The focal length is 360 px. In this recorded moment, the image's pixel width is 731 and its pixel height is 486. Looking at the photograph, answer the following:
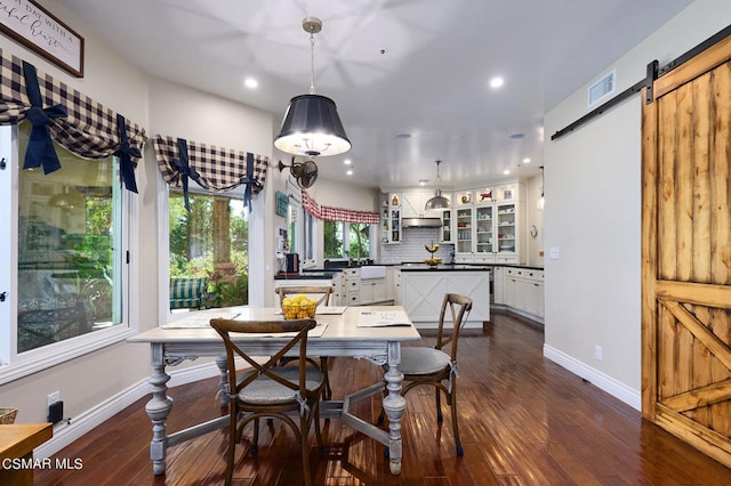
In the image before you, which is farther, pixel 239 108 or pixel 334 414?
pixel 239 108

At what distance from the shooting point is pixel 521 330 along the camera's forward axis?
5.34 m

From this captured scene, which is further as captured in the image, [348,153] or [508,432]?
[348,153]

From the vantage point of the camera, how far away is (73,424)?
226 cm

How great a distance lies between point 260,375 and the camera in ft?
6.55

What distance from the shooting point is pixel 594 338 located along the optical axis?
3188 millimetres

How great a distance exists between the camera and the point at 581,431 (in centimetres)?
233

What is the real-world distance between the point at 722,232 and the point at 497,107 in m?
2.37

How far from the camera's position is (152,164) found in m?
3.12

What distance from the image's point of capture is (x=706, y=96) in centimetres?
211

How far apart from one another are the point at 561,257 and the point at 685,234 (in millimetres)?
1469

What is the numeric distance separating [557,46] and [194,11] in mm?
2559

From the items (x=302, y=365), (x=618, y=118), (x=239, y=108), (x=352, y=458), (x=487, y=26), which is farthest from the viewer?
(x=239, y=108)

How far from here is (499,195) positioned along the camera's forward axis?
7.47 meters

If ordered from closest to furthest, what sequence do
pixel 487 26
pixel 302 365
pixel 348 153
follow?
pixel 302 365 → pixel 487 26 → pixel 348 153

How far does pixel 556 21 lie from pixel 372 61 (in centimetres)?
131

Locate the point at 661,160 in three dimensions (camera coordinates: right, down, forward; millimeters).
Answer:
(2021, -565, 2422)

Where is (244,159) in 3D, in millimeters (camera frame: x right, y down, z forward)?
(-1200, -836, 3537)

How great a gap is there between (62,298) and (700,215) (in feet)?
13.3

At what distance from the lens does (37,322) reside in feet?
7.04

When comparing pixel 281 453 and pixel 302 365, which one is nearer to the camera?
pixel 302 365

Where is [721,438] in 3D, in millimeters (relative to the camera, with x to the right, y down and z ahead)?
(2005, 1104, 2002)

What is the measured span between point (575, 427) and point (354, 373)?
1876 mm
